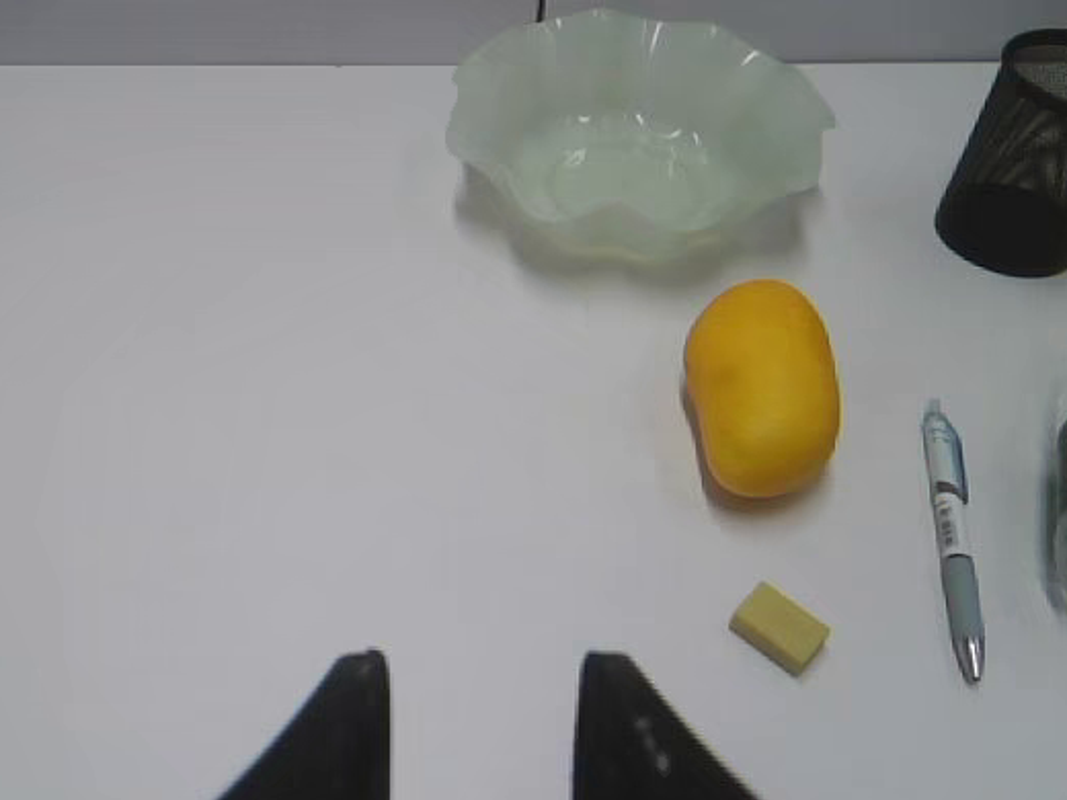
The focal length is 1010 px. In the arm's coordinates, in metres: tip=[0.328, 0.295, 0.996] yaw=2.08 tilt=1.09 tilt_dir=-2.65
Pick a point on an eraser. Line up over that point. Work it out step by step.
Eraser: at (770, 620)
Going straight down, the gripper lands: below the image
Gap right in the image ≈ 0.128 m
Gap up in the image ≈ 0.161 m
Image right, in the arm's axes = (cos(yaw), sin(yaw)) = (cos(2.08), sin(2.08)) = (-0.487, 0.873)
Image up, in the arm's axes = (-sin(yaw), cos(yaw)) = (-0.873, -0.487)
Move = gap right · image right + gap up · image up = 0.128 · (-0.487, 0.873) + 0.161 · (-0.873, -0.487) = (-0.203, 0.033) m
New position = tip + move = (0.328, 0.295) + (-0.203, 0.033) = (0.125, 0.328) m
Length of the move = √((-0.203)² + 0.033²) = 0.206 m
Lined up before moving (within 0.02 m)? 0.206 ≥ 0.02, so no
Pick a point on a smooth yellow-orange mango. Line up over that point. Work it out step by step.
Smooth yellow-orange mango: at (760, 368)
Going straight down, the gripper lands: below the image
Gap right in the image ≈ 0.131 m
Gap up in the image ≈ 0.260 m
Image right, in the arm's axes = (cos(yaw), sin(yaw)) = (cos(2.08), sin(2.08)) = (-0.487, 0.873)
Image up, in the arm's axes = (-sin(yaw), cos(yaw)) = (-0.873, -0.487)
Move = gap right · image right + gap up · image up = 0.131 · (-0.487, 0.873) + 0.260 · (-0.873, -0.487) = (-0.291, -0.012) m
New position = tip + move = (0.328, 0.295) + (-0.291, -0.012) = (0.037, 0.283) m
Length of the move = √((-0.291)² + (-0.012)²) = 0.291 m
Lined up before moving (within 0.02 m)? 0.291 ≥ 0.02, so no
